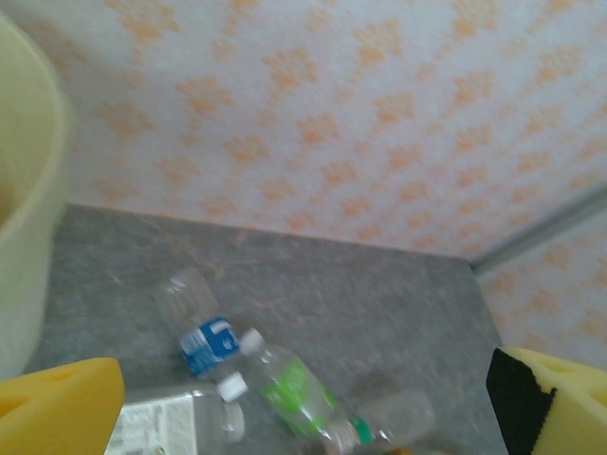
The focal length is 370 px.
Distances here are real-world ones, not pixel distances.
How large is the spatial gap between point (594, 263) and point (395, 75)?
21.85 inches

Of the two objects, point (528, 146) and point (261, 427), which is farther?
point (528, 146)

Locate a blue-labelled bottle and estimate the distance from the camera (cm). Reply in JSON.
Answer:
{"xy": [196, 327], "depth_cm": 42.6}

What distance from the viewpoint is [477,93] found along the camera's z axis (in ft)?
1.463

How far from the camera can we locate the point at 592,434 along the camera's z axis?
61mm

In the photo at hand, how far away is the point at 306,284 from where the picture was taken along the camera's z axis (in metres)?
0.608

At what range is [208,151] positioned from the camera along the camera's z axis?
1.526 feet

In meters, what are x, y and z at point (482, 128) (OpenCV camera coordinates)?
(0.247, -0.135, 0.499)

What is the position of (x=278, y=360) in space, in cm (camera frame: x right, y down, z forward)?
(-2.5, 16.2, 45.6)

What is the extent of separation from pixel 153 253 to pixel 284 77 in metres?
0.294

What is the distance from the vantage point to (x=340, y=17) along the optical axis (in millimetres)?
346

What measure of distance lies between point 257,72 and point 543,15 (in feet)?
0.964

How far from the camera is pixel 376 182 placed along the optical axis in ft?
1.863

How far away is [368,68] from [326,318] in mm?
369

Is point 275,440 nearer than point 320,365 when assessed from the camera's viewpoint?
Yes

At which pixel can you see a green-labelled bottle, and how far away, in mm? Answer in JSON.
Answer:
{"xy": [292, 389], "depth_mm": 442}

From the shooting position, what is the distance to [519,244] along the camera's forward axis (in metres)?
0.778

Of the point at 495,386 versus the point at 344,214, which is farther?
the point at 344,214

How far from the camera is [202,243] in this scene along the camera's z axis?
55.8 cm
